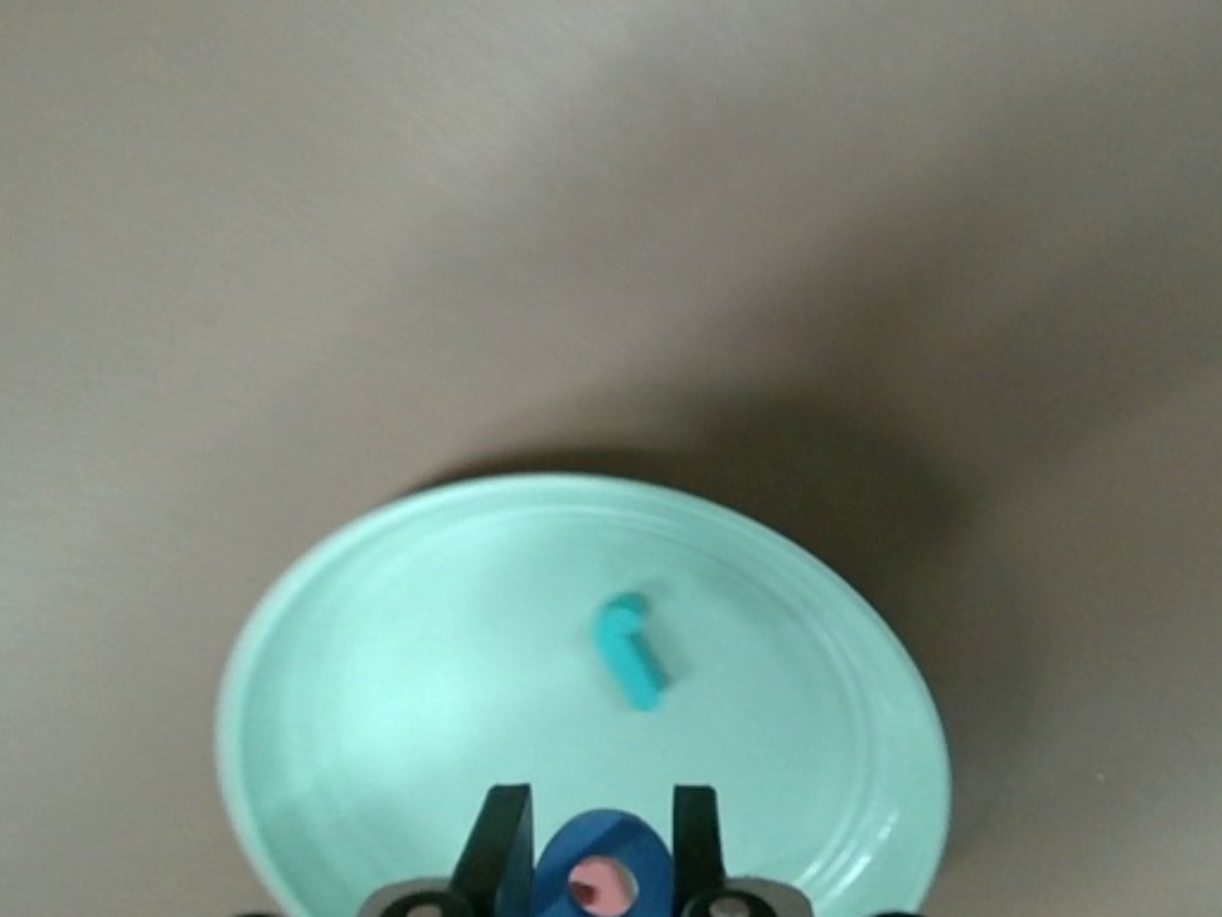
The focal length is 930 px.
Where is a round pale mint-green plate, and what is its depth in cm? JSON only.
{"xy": [418, 667], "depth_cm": 26.0}
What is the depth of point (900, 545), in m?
0.243
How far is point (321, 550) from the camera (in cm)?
22.9
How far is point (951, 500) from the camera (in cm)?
23.8
